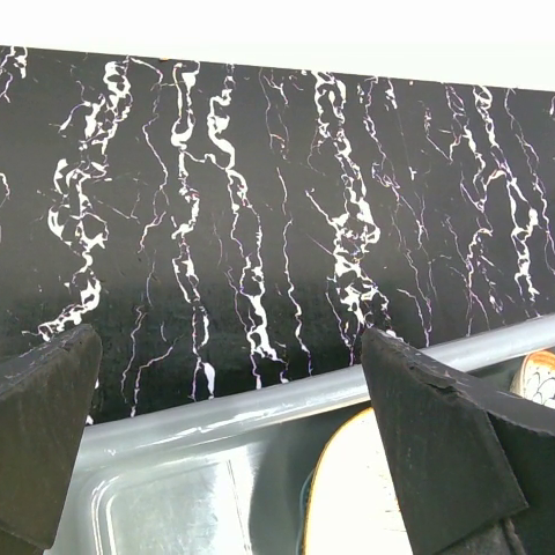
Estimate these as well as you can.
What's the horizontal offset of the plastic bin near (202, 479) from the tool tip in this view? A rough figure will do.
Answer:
1 in left
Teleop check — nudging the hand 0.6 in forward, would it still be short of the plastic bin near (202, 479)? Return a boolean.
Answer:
true
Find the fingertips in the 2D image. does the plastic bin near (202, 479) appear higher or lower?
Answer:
lower
